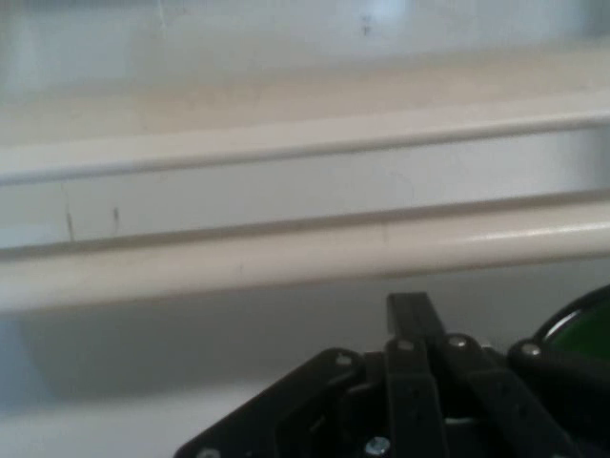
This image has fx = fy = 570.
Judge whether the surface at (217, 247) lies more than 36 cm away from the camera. no
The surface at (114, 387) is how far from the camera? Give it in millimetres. about 298 mm
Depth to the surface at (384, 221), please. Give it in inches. about 7.6 in
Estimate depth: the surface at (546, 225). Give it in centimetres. about 18.4 cm
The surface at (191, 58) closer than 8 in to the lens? no
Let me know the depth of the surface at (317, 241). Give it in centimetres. about 19.0 cm
